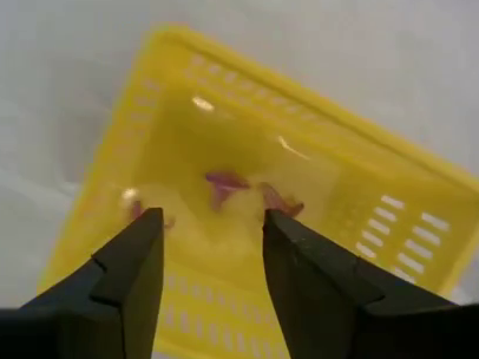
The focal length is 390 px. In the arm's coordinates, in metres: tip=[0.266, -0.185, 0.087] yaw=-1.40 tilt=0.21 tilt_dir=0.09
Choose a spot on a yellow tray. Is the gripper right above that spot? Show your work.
Yellow tray: pixel (164, 168)
Spot straight below the gripper: (202, 176)
Offset right in the picture ≈ -0.019 m
Offset up in the picture ≈ 0.005 m
Picture right, in the arm's axes = (cos(yaw), sin(yaw)) = (cos(-1.40), sin(-1.40)) = (0.170, -0.985)
Picture up, in the arm's axes = (-sin(yaw), cos(yaw)) = (0.985, 0.170)
Move = offset right × picture right + offset up × picture up = -0.019 × (0.170, -0.985) + 0.005 × (0.985, 0.170) = (0.002, 0.020) m
Target = tip + move = (0.266, -0.185) + (0.002, 0.020) = (0.268, -0.165) m
Distance to move = √(0.002² + 0.020²) = 0.02010 m
Lined up (within 0.02 m)? 0.02010 ≥ 0.02, so no
